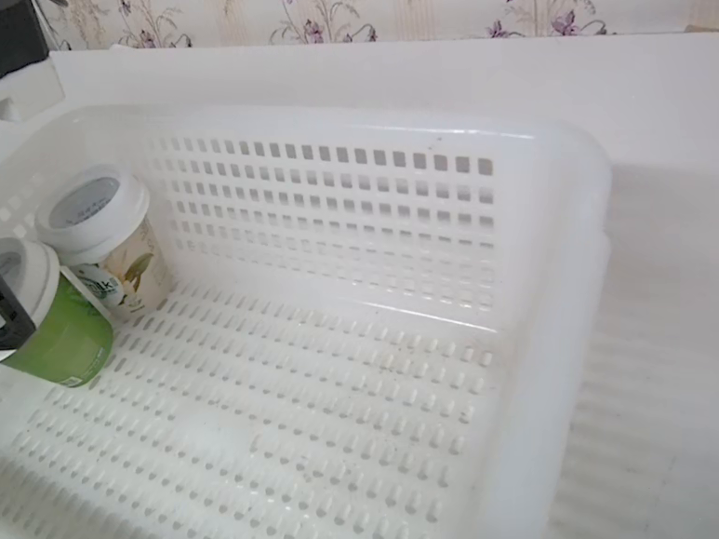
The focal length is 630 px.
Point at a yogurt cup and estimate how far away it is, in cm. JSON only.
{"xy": [92, 222], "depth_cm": 37.4}
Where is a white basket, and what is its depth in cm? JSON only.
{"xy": [285, 490], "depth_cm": 31.0}
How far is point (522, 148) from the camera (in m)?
0.277
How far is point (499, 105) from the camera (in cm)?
46.9
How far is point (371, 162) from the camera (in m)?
0.321
